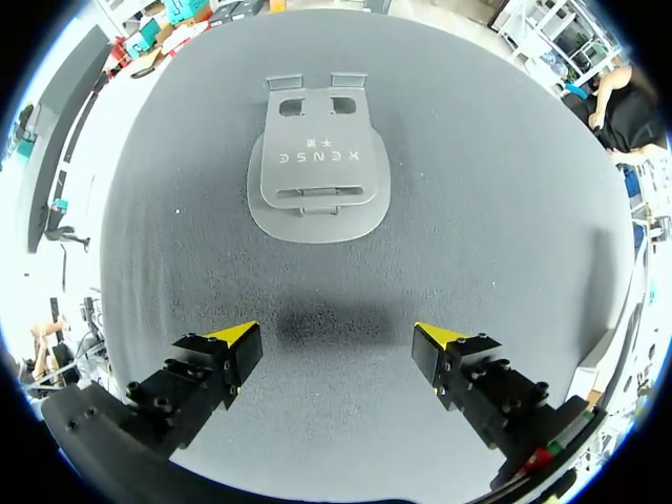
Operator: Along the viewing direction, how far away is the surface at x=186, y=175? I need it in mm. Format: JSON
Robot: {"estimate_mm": 116}
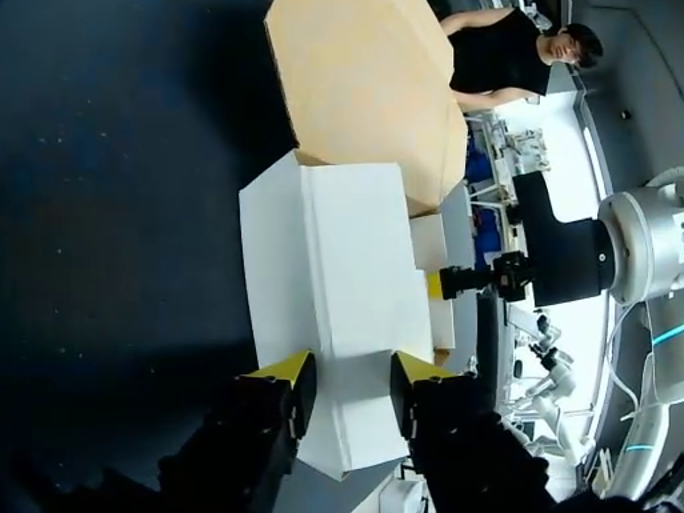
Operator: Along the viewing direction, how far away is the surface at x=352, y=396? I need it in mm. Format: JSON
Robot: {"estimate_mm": 100}
